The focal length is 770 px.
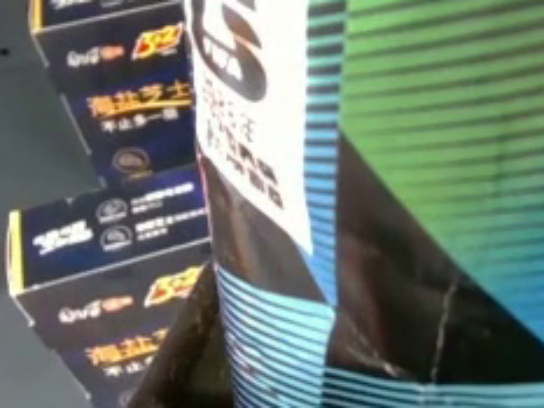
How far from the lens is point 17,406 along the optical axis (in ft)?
1.121

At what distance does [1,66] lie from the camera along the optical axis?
485 millimetres

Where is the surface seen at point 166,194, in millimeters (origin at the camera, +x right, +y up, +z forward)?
(-34, 3, 266)

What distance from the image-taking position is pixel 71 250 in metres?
0.257

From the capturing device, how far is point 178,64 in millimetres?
364

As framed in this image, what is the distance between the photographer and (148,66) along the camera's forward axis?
36.2cm

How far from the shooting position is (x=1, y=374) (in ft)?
1.159

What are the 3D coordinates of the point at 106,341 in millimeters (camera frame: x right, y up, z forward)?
(-56, -48, 276)

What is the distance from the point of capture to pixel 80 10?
34.6 centimetres

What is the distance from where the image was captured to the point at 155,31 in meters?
0.351

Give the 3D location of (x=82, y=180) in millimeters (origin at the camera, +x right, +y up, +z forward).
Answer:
(-97, 12, 422)

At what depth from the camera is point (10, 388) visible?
0.348m
